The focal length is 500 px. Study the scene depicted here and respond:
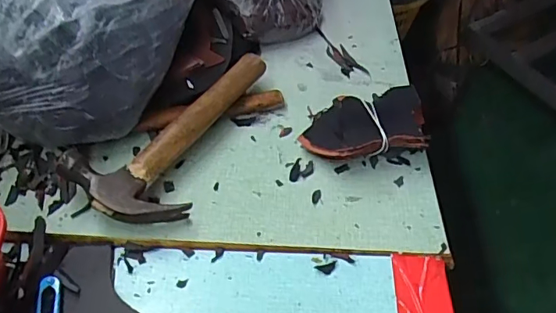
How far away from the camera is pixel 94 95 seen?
488mm

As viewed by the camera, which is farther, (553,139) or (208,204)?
(553,139)

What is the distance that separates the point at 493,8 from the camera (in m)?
1.894

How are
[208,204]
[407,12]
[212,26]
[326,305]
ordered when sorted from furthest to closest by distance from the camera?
[407,12] → [212,26] → [208,204] → [326,305]

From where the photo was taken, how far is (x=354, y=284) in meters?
0.477

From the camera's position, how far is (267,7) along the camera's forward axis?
63.6 centimetres

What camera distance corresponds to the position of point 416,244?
1.664ft

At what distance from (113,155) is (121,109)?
6.1 cm

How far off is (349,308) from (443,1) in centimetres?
145.4

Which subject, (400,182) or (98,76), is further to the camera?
(400,182)

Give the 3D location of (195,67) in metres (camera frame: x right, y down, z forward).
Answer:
(-0.095, -0.102, 0.568)

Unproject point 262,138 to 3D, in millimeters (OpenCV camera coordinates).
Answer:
(-18, -21, 578)

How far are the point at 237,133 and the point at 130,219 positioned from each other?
6.57 inches

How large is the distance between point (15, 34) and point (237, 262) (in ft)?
0.954

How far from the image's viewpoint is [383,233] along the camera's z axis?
0.513m

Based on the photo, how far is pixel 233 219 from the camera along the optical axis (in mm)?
508

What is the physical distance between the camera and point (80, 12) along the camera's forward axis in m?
0.456

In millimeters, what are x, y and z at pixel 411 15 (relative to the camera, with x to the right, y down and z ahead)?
(447, -470, 1653)

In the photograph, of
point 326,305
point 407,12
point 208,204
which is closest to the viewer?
point 326,305

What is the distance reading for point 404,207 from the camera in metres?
0.534

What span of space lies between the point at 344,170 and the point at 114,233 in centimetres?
25.5

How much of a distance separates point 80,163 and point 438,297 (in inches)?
14.32
